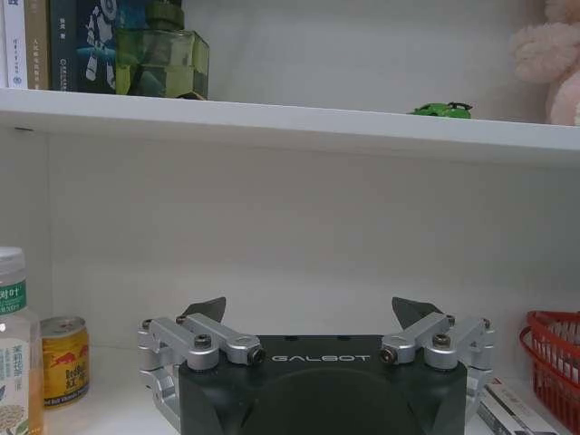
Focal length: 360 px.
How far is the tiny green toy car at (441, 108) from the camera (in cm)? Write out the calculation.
Actual size ≈ 4.4 cm
Edges: (421, 107), (469, 111)
Apparent size = √((469 - 421)² + (111 - 107)²) = 48 px
Depth = focal length × actual size / apparent size = 360 × 4.4 / 48 = 33.0 cm
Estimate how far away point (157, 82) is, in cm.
38.8
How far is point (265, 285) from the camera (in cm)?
54.5
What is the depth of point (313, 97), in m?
0.505
